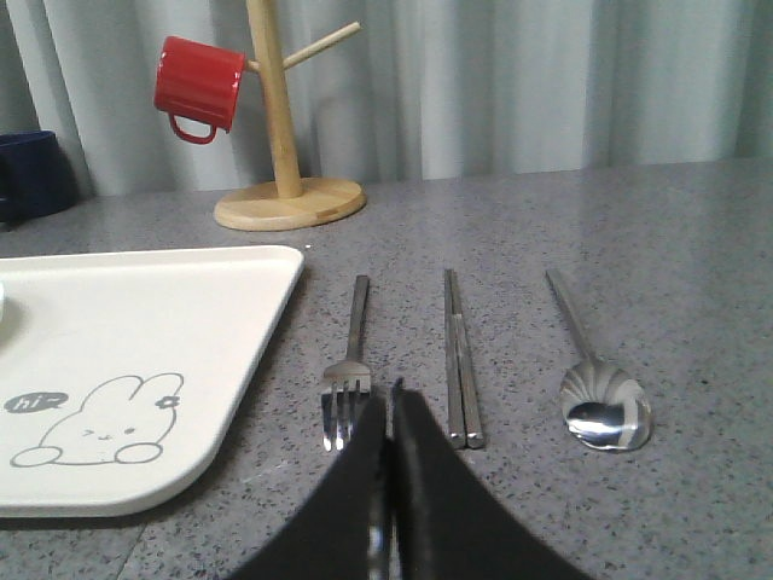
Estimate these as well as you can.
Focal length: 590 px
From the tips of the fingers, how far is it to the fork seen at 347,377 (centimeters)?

16.8 centimeters

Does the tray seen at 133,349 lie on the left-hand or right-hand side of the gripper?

left

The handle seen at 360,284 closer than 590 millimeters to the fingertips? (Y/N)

Y

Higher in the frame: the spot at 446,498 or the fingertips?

the fingertips

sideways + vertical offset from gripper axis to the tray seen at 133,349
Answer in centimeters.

left by 15.0 centimeters; down by 9.2 centimeters

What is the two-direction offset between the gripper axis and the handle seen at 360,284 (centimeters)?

left by 2.0 centimeters; down by 7.8 centimeters

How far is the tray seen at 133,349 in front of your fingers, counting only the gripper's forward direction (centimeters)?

21.3 centimeters

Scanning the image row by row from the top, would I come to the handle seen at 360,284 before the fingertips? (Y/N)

Y

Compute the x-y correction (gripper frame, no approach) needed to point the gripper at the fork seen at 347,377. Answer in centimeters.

left by 2.1 centimeters; down by 7.4 centimeters

